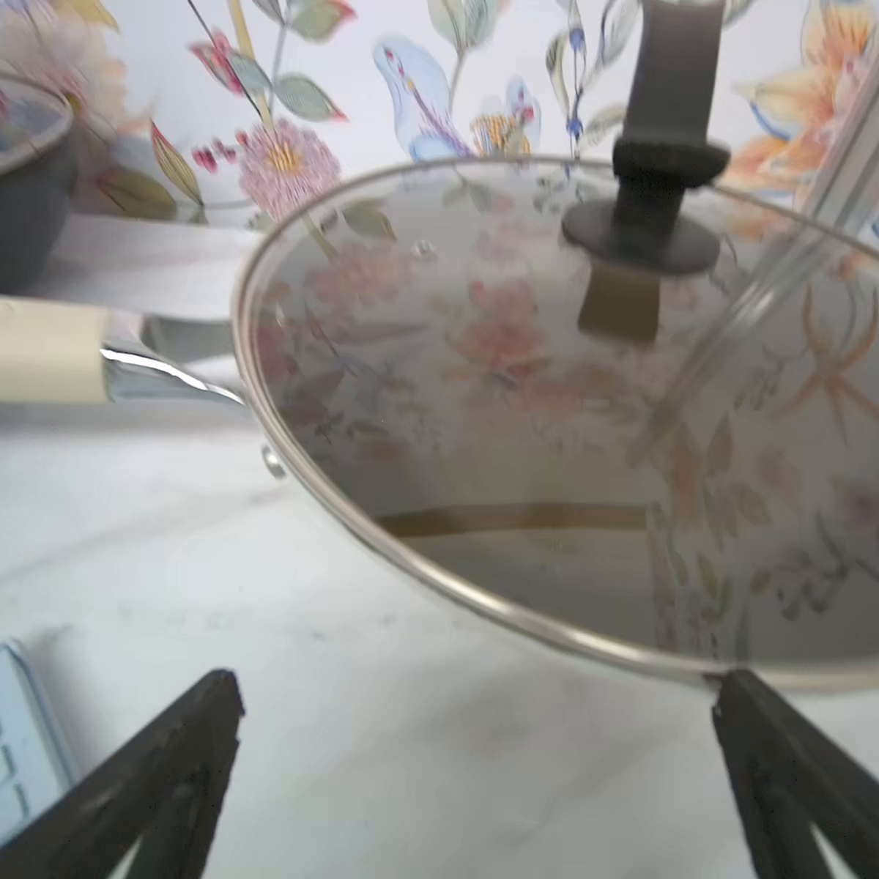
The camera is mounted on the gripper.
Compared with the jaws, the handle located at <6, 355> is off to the left.
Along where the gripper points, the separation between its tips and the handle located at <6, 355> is 6.8 centimeters.
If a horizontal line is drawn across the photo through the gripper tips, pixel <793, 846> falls below it.
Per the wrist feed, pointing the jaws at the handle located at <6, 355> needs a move up.
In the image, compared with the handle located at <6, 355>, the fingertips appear lower.
